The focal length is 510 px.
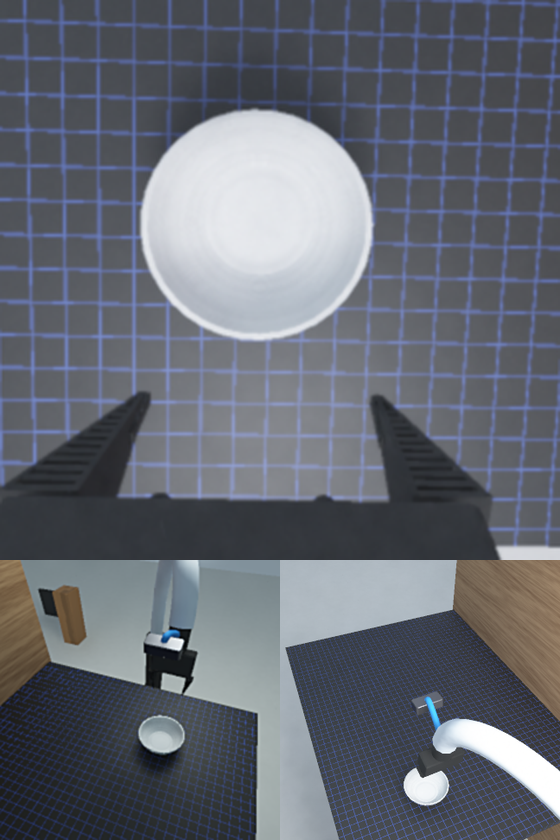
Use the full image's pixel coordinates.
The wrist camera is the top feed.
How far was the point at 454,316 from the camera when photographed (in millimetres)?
328

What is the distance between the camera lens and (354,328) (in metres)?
0.33

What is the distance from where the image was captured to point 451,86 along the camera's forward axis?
29.7 cm

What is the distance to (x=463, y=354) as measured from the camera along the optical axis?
1.093 ft

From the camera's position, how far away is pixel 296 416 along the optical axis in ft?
1.12
